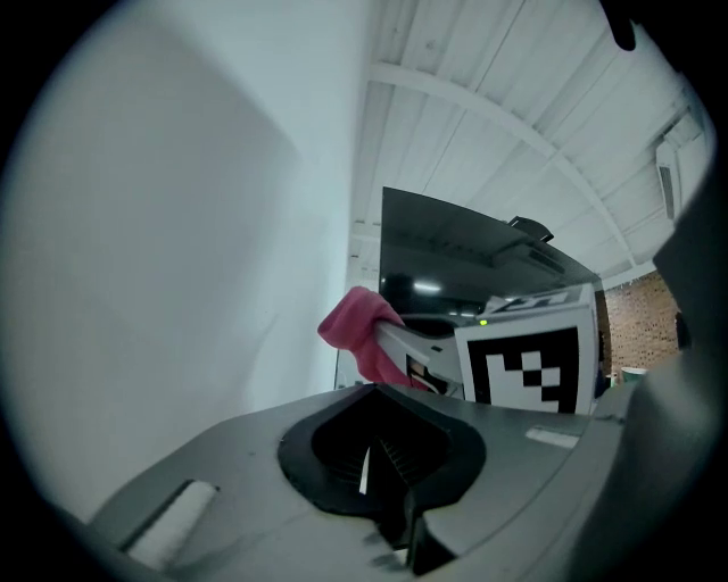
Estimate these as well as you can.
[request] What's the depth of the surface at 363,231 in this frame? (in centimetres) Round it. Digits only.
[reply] 228
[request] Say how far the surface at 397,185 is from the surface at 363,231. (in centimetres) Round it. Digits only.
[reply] 84
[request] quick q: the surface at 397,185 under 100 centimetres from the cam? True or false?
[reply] False.
